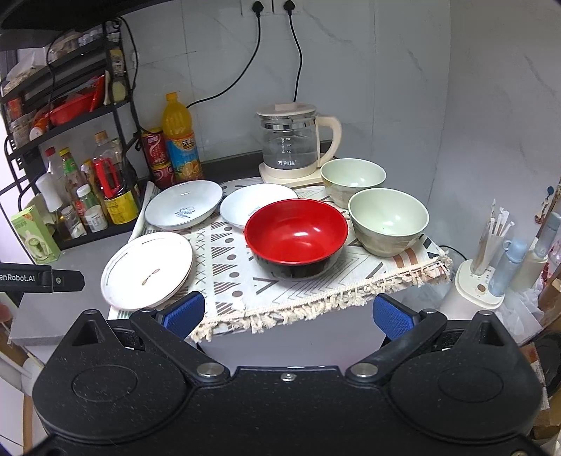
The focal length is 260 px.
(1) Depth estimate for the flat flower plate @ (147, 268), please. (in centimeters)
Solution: approx. 44.1 cm
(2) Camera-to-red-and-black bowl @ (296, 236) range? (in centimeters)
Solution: approx. 46.0 cm
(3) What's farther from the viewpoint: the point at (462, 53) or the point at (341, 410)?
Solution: the point at (462, 53)
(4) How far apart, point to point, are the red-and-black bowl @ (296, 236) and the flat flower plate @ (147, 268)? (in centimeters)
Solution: approx. 28.8 cm
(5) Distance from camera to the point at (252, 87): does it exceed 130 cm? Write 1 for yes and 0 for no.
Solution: 0
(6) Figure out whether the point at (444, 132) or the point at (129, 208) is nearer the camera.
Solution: the point at (129, 208)
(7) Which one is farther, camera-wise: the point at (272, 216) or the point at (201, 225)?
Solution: the point at (201, 225)
